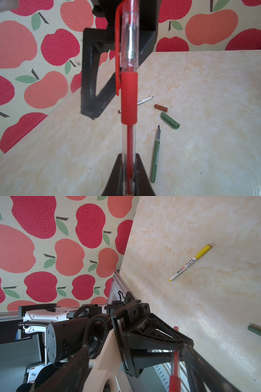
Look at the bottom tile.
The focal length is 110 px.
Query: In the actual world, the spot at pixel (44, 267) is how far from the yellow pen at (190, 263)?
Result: 25.2 inches
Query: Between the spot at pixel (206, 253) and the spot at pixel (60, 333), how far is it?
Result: 13.8 inches
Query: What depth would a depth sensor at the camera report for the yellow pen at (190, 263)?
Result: 11.6 inches
